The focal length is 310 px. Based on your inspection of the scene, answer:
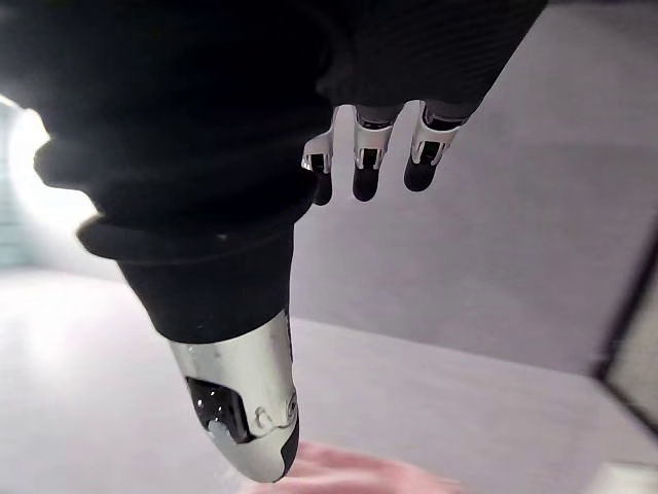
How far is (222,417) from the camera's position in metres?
0.088

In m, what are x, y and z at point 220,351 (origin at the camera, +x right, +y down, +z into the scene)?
(-0.025, 0.022, 0.076)

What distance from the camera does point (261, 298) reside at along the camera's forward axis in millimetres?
72

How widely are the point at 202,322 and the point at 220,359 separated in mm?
12

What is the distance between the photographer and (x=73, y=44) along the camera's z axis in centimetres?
4.0

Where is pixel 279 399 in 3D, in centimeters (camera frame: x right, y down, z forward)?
(-1.3, 4.2, 9.3)

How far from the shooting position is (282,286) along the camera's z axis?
0.076 metres

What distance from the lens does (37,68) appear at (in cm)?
4.2

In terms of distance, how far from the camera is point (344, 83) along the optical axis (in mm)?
68

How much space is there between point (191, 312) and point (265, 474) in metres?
0.065

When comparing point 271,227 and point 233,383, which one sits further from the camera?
point 233,383

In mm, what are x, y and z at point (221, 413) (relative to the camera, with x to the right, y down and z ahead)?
(-28, 43, 87)

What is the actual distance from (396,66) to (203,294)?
0.213ft

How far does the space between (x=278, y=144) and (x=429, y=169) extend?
0.162 m

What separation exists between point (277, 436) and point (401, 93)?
103 millimetres

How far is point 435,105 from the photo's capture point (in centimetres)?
10.1

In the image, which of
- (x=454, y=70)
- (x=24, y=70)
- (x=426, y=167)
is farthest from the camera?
(x=426, y=167)

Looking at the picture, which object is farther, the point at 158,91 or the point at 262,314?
the point at 262,314

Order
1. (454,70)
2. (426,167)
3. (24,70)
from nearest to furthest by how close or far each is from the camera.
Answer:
(24,70)
(454,70)
(426,167)

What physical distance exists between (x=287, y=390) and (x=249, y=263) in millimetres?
50

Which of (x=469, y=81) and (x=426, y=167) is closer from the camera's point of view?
(x=469, y=81)

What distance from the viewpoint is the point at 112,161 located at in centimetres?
4.9

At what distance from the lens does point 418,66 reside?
68 mm
